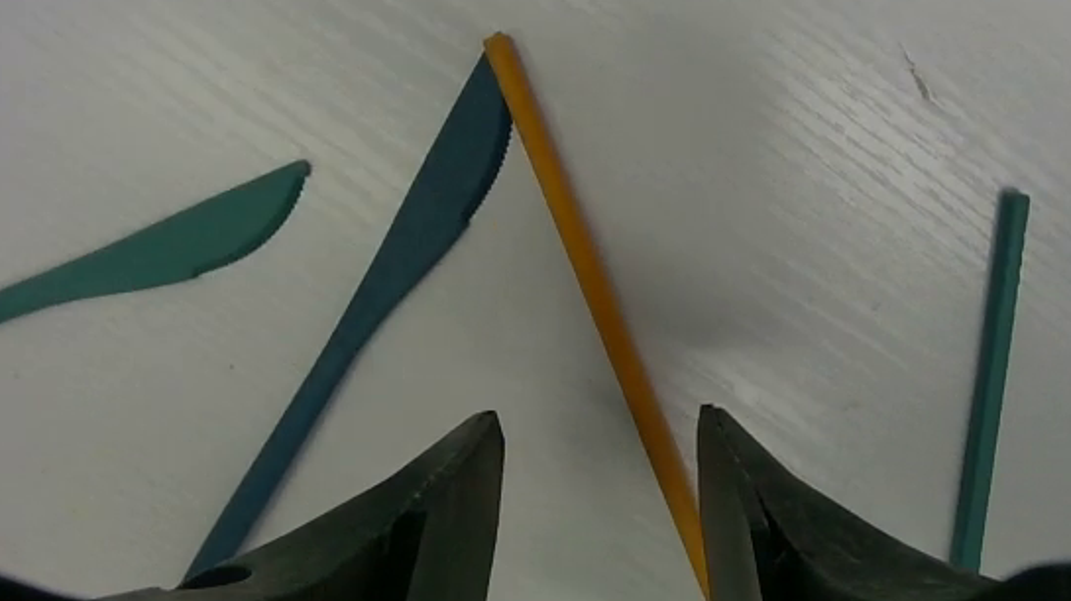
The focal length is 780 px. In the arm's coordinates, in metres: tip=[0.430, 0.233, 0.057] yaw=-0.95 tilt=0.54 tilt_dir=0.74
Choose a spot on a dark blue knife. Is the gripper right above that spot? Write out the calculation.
Dark blue knife: at (458, 169)
Where the gripper would land: (611, 371)
Error right in the picture ≈ -0.030 m
Error up in the picture ≈ 0.045 m
Picture right, in the arm's axes = (cos(yaw), sin(yaw)) = (cos(-0.95), sin(-0.95)) = (0.582, -0.813)
Picture up, in the arm's axes = (-sin(yaw), cos(yaw)) = (0.813, 0.582)
Move = error right × picture right + error up × picture up = -0.030 × (0.582, -0.813) + 0.045 × (0.813, 0.582) = (0.019, 0.051) m
New position = tip + move = (0.430, 0.233) + (0.019, 0.051) = (0.449, 0.284) m
Distance to move = √(0.019² + 0.051²) = 0.054 m
Lined up (within 0.02 m)? 0.054 ≥ 0.02, so no
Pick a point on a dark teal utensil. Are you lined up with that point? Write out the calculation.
Dark teal utensil: at (211, 236)
Where the gripper would land: (611, 371)
Error right in the picture ≈ -0.088 m
Error up in the picture ≈ 0.031 m
Picture right, in the arm's axes = (cos(yaw), sin(yaw)) = (cos(-0.95), sin(-0.95)) = (0.582, -0.813)
Picture up, in the arm's axes = (-sin(yaw), cos(yaw)) = (0.813, 0.582)
Move = error right × picture right + error up × picture up = -0.088 × (0.582, -0.813) + 0.031 × (0.813, 0.582) = (-0.026, 0.090) m
New position = tip + move = (0.430, 0.233) + (-0.026, 0.090) = (0.404, 0.323) m
Distance to move = √((-0.026)² + 0.090²) = 0.094 m
Lined up (within 0.02 m)? 0.094 ≥ 0.02, so no
